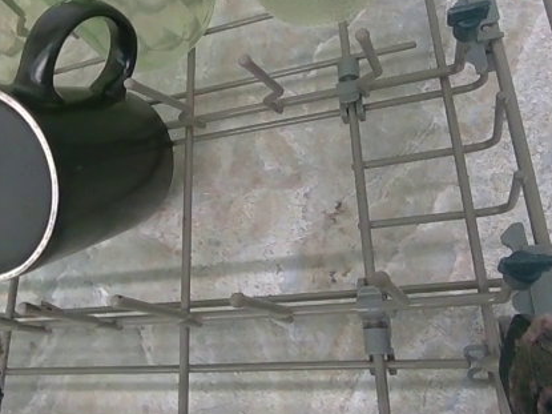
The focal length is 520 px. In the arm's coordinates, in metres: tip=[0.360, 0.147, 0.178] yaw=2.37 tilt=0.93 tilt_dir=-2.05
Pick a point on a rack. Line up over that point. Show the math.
Rack: at (367, 300)
Where the gripper would land: (368, 368)
Error right in the picture ≈ 0.004 m
Error up in the picture ≈ 0.026 m
Picture right, in the arm's axes = (cos(yaw), sin(yaw)) = (cos(2.37), sin(2.37)) = (-0.717, 0.697)
Picture up, in the arm's axes = (-sin(yaw), cos(yaw)) = (-0.697, -0.717)
Move = error right · picture right + error up · picture up = 0.004 · (-0.717, 0.697) + 0.026 · (-0.697, -0.717) = (-0.021, -0.016) m
Target = tip + move = (0.360, 0.147) + (-0.021, -0.016) = (0.339, 0.131) m
Length of the move = √((-0.021)² + (-0.016)²) = 0.026 m
Already lined up (within 0.02 m)? 0.026 ≥ 0.02, so no
